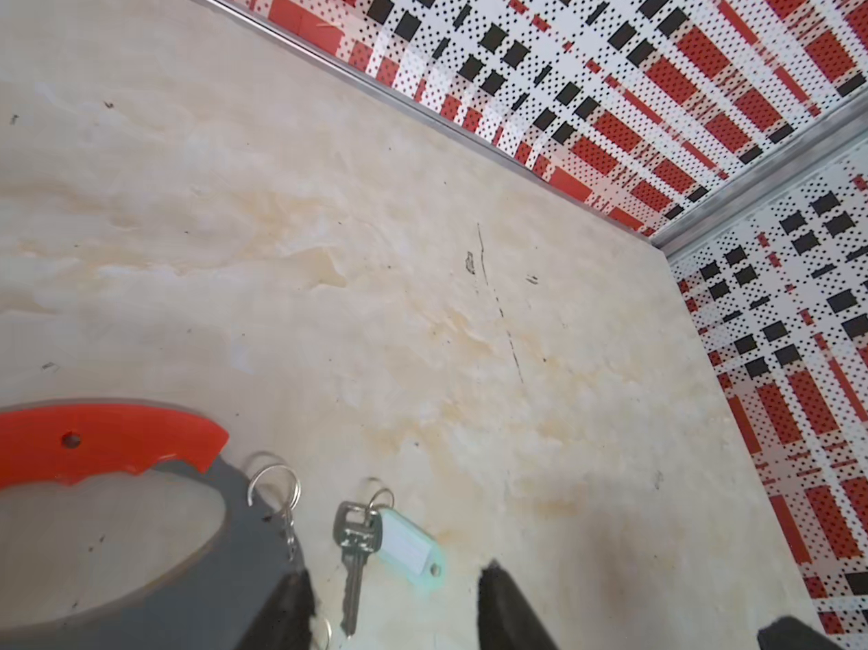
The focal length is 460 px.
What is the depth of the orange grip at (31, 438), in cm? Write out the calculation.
Actual size: about 2.7 cm
Edges: (27, 408), (38, 482)
Size in pixels = sqrt((38 - 27)^2 + (482 - 408)^2) = 75 px
Depth = focal length * actual size / size in pixels = 460 * 2.7 / 75 = 16.6 cm
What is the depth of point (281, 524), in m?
0.213
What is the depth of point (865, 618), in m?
0.456
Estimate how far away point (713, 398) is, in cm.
51.7
